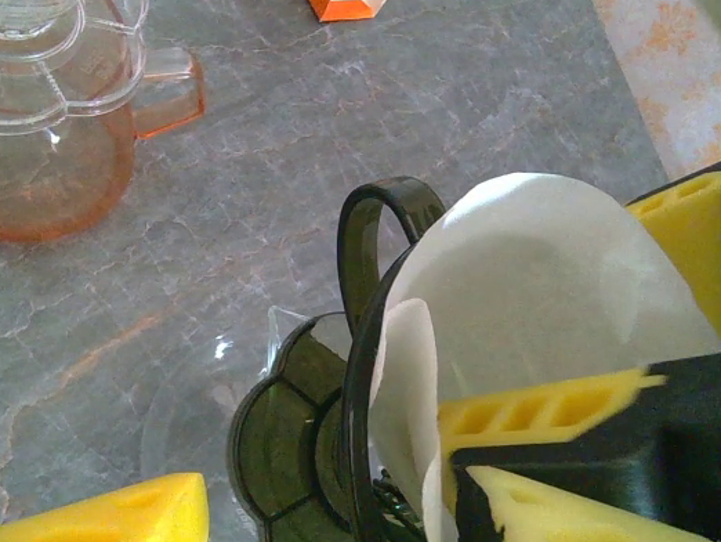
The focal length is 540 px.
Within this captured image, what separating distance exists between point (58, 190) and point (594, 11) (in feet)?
1.887

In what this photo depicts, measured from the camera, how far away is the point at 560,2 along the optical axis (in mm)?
570

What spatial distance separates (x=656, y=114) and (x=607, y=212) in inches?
23.29

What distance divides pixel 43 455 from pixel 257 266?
13.9 cm

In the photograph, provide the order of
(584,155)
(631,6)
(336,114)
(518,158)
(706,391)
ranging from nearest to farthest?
(706,391)
(336,114)
(518,158)
(584,155)
(631,6)

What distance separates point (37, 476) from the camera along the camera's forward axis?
0.215m

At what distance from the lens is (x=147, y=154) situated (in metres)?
0.286

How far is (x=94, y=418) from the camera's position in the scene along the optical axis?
0.766 feet

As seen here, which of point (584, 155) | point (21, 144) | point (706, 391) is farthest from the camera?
point (584, 155)

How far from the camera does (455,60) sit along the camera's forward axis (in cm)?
45.0

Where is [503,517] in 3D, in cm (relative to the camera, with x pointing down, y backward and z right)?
(3.3, -7.2, 1.9)

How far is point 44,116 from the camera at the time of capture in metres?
0.171

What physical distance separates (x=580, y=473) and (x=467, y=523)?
2.0 cm

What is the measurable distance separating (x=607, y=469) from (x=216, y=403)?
0.714 ft

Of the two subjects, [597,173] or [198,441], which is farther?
[597,173]

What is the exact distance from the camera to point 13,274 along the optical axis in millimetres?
233

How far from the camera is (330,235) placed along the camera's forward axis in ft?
1.090

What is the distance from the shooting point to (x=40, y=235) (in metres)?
0.243

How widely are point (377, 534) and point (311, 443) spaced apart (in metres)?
0.074

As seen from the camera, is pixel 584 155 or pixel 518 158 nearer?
pixel 518 158

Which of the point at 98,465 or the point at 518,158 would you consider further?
the point at 518,158

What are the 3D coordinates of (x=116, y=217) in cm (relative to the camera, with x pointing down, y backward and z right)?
(-2.7, -26.7, -12.3)

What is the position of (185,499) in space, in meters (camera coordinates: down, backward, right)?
(0.034, -0.079, -0.026)
